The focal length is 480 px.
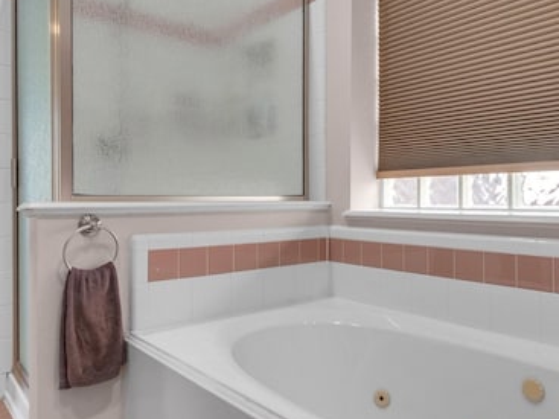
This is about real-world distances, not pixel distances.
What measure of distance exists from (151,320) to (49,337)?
0.28 meters

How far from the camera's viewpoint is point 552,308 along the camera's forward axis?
1295 mm

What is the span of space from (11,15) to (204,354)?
5.76 ft

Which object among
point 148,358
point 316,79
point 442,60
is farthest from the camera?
point 316,79

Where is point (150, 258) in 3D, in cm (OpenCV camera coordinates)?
(-40, 15, 153)

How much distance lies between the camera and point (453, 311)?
5.06 feet

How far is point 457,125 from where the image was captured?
1689 millimetres

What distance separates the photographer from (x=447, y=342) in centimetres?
139

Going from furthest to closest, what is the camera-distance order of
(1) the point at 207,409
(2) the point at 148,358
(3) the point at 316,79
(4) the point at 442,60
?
(3) the point at 316,79, (4) the point at 442,60, (2) the point at 148,358, (1) the point at 207,409

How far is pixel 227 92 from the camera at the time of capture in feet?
6.05

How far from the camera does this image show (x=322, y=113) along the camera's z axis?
2045 mm

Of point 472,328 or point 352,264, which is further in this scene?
point 352,264

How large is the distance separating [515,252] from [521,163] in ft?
1.03

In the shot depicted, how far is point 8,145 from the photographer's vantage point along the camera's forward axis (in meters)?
2.16

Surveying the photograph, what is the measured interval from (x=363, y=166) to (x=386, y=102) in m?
0.29

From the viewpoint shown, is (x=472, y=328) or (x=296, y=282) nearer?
(x=472, y=328)

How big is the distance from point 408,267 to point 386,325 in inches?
9.3

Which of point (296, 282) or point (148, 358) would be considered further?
point (296, 282)

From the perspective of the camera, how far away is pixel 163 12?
5.52 ft

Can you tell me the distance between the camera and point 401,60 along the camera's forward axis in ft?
6.18

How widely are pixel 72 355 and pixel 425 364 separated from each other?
3.35 ft

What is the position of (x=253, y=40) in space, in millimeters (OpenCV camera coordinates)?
(-101, -691, 1945)

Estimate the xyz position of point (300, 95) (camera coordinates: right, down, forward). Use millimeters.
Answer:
(99, -506, 2096)
